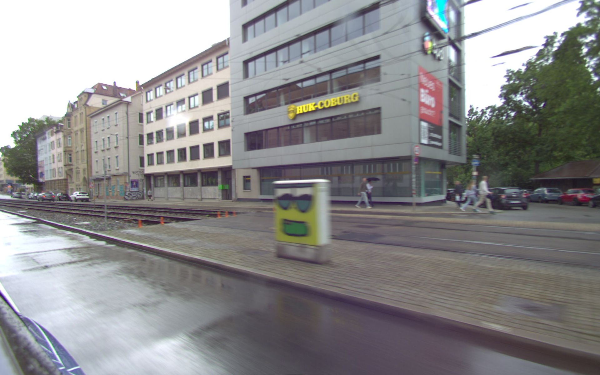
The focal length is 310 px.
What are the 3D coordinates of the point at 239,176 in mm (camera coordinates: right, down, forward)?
(-5732, -959, 31947)

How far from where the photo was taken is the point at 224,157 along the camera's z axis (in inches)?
1322

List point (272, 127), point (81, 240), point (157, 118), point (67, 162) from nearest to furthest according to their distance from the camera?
1. point (81, 240)
2. point (272, 127)
3. point (157, 118)
4. point (67, 162)

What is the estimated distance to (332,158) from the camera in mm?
20741

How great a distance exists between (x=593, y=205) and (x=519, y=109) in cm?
2487

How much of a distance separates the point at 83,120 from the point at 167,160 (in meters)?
30.7

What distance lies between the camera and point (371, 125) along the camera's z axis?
2397 centimetres

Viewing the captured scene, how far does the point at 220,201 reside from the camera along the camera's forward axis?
32.6m

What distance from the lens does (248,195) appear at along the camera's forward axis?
31.1 metres

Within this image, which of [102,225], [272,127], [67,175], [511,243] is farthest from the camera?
[67,175]

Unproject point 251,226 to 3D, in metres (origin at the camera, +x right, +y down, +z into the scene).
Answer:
(-1.39, 1.22, 9.90)

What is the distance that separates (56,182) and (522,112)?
313 feet

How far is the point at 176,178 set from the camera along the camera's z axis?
4346 cm

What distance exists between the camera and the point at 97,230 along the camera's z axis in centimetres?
1034

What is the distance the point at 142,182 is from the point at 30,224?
127 feet

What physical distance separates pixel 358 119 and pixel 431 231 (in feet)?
52.8

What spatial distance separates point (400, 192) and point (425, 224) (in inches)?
443

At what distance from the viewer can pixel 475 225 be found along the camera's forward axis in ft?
32.3

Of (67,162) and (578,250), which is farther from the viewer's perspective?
(67,162)

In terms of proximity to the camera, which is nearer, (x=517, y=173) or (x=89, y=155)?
(x=517, y=173)

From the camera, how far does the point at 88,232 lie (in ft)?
33.8

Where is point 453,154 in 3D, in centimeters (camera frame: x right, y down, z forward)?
(1197, -238, 2354)

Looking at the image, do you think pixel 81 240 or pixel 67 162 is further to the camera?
pixel 67 162
